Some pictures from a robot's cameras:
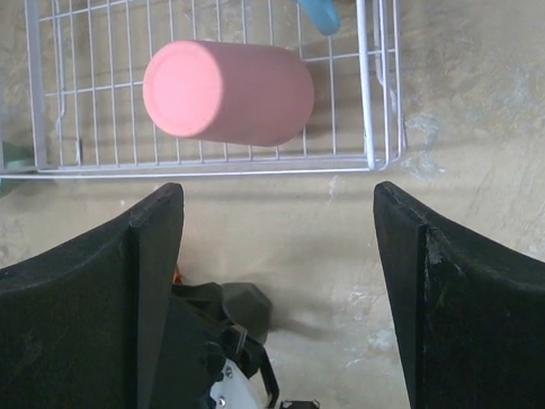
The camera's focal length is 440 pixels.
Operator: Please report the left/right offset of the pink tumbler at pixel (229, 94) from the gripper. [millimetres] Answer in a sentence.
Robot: To be in line with the pink tumbler at pixel (229, 94), the fingertips should slide 31 mm to the left.
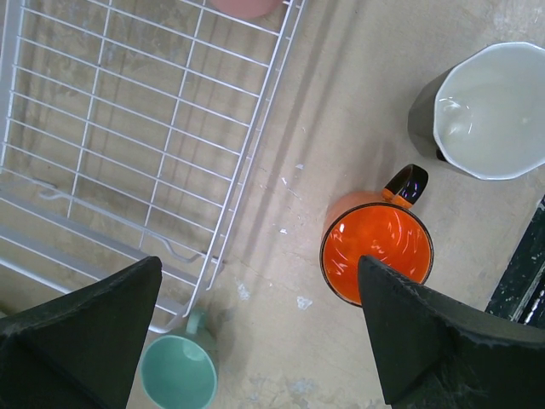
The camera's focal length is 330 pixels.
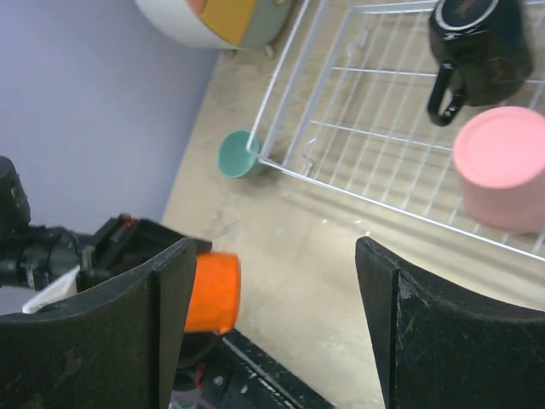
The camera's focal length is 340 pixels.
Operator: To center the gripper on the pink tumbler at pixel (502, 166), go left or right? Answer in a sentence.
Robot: In this image, the pink tumbler at pixel (502, 166) sits on the gripper's right.
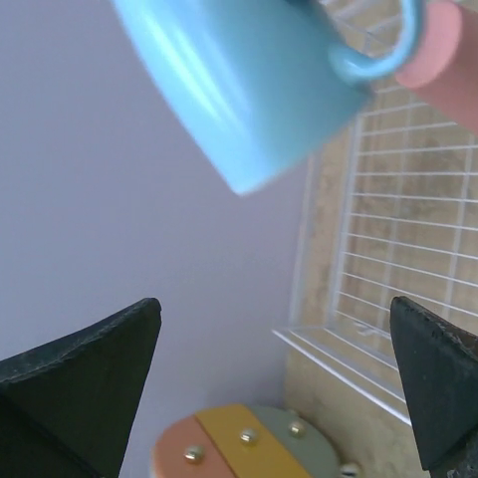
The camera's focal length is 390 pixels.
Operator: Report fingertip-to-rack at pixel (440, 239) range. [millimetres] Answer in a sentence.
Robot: From the end effector fingertips to the rack at pixel (440, 239) it is 352 mm.
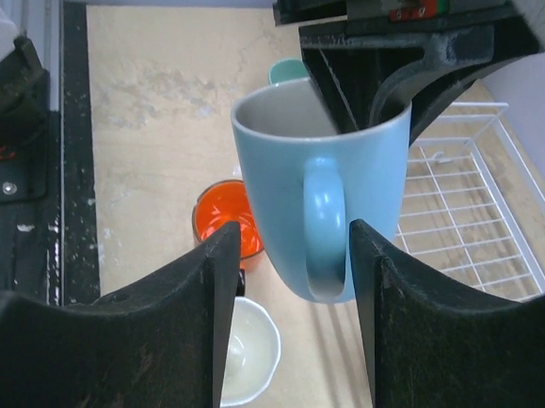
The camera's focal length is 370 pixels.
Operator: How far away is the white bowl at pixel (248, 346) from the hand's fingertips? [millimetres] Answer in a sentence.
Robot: The distance separating the white bowl at pixel (248, 346) from the fingertips is 278 mm.
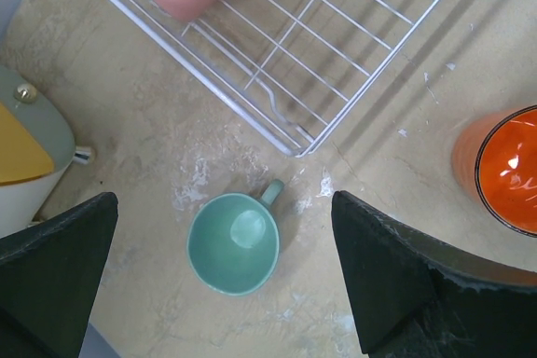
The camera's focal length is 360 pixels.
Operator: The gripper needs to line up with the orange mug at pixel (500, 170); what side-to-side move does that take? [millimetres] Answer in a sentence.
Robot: The left/right gap between the gripper fingers and the orange mug at pixel (500, 170) measures 229 mm to the right.
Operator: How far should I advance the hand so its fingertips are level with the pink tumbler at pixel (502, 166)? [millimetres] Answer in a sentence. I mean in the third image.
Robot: The pink tumbler at pixel (502, 166) lies ahead of the gripper tips, along the gripper axis, by 83 mm.
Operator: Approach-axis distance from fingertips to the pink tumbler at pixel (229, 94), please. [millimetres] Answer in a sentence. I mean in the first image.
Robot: The remaining forward travel before the fingers are even with the pink tumbler at pixel (229, 94) is 117 mm.
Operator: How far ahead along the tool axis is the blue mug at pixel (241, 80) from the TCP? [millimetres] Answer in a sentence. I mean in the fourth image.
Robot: The fingertips would draw level with the blue mug at pixel (241, 80) after a forward move of 66 mm.
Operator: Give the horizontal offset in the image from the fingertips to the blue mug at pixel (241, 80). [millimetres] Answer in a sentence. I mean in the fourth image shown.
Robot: Centering the tool tip on the blue mug at pixel (241, 80) calls for a sideways translation of 13 mm to the left.
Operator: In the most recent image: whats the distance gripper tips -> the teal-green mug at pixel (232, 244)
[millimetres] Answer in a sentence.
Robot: The straight-line distance between the gripper tips and the teal-green mug at pixel (232, 244) is 248 mm.
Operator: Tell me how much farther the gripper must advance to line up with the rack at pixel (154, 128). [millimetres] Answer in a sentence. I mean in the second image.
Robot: The approach-axis offset between the TCP and the rack at pixel (154, 128) is 224 mm.
